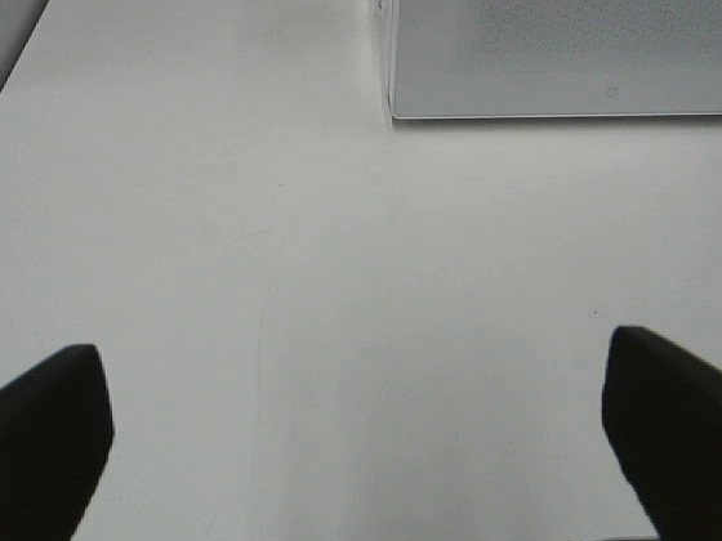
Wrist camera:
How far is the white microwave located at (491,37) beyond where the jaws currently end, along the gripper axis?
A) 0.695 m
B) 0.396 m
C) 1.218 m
B) 0.396 m
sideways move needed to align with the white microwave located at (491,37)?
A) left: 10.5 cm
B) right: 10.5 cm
B) right: 10.5 cm
